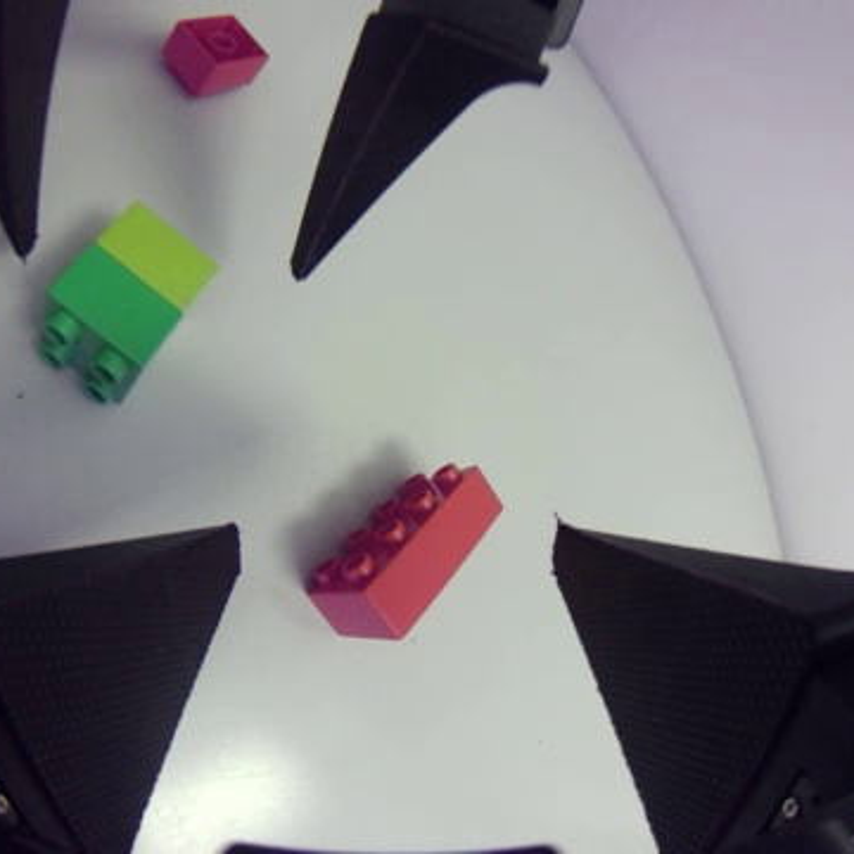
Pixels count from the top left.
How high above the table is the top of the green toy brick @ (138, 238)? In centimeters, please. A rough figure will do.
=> 3
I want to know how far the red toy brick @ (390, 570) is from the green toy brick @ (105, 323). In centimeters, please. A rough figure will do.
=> 10
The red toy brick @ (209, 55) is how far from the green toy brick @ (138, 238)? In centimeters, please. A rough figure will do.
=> 10
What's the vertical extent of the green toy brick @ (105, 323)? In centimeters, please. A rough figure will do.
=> 3
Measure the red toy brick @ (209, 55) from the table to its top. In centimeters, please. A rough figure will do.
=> 2
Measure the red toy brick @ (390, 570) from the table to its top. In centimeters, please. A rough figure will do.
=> 3
